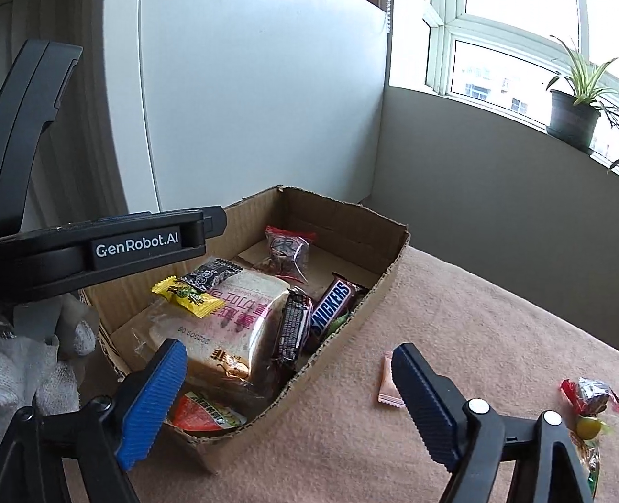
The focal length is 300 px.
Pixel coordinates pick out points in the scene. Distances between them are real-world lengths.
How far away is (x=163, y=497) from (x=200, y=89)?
0.364m

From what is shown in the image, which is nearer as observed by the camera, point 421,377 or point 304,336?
point 421,377

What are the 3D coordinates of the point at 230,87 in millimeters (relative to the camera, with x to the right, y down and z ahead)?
(-90, -198, 306)

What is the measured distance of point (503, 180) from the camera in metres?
0.581

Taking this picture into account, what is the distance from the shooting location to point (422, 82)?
1.096 meters

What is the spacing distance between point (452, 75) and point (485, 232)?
0.914 m

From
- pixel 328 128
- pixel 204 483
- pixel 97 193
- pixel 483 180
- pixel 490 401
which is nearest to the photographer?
pixel 204 483

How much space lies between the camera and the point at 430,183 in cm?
70.1

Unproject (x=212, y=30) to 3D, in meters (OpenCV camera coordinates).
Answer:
(-0.100, -0.246, 0.244)

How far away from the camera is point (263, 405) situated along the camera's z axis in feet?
0.515

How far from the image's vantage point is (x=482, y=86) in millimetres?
1051

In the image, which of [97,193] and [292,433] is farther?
[97,193]

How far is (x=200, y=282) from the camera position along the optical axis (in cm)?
20.3

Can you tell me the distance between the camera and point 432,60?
1.054 metres

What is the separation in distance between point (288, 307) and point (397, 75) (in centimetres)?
73.6

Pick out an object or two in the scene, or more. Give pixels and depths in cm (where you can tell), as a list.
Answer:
- yellow packet (187,298): 18.1 cm
- pink sachet (388,381)
- potted plant (572,111)
- wrapped bread loaf (233,331): 17.7 cm
- red-edged nut bag (288,250): 27.7 cm
- blanket (453,307): 27.3 cm

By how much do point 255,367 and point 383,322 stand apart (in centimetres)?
13.3

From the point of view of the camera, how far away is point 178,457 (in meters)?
0.138
